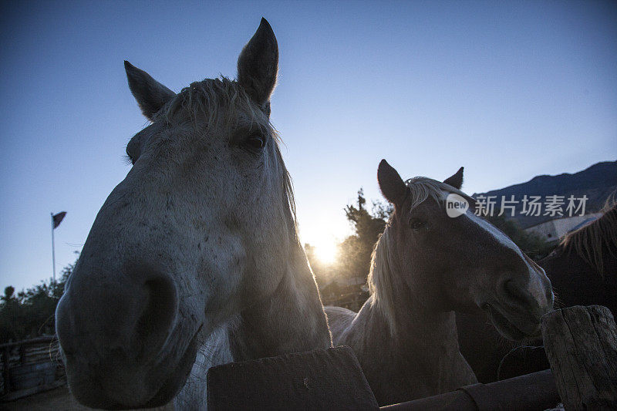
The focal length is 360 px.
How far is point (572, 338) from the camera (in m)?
0.54
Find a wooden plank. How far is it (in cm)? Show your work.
Pixel: (291, 383)
Endpoints: (208, 386), (365, 380)
Apparent size = √((365 − 208)² + (386 − 380)²) = 157 px
True size ≈ 23.1 cm
Distance = focal length × true size / apparent size = 360 × 23.1 / 157 = 53.0 cm
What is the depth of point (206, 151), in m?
0.77
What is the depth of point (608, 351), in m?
0.53
